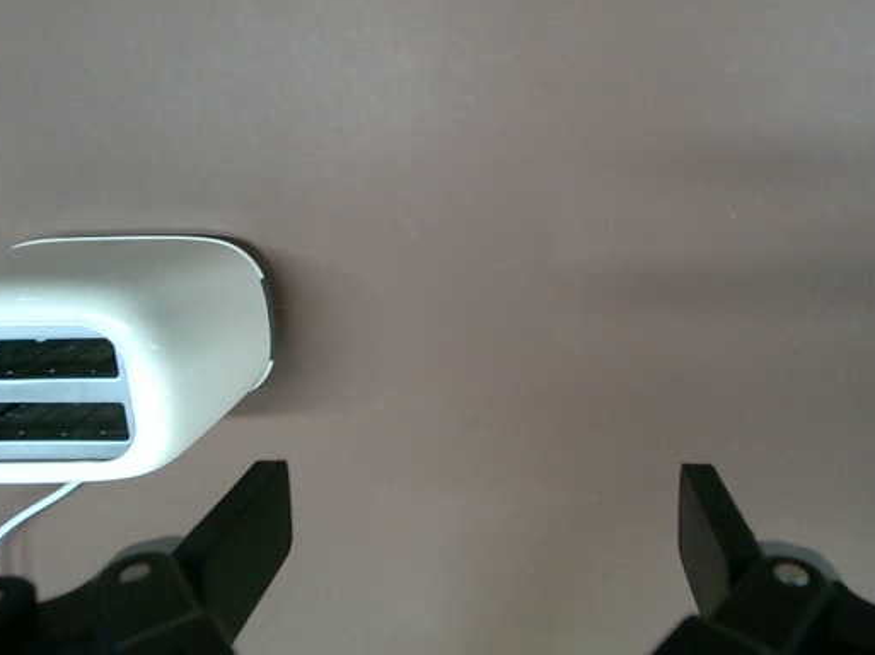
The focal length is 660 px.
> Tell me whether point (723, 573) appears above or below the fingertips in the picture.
below
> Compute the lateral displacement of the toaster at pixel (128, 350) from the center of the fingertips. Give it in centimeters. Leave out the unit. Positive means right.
-22.6
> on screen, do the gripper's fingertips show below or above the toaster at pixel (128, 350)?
below
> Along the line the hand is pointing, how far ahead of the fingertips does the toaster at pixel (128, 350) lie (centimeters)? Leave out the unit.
22.4
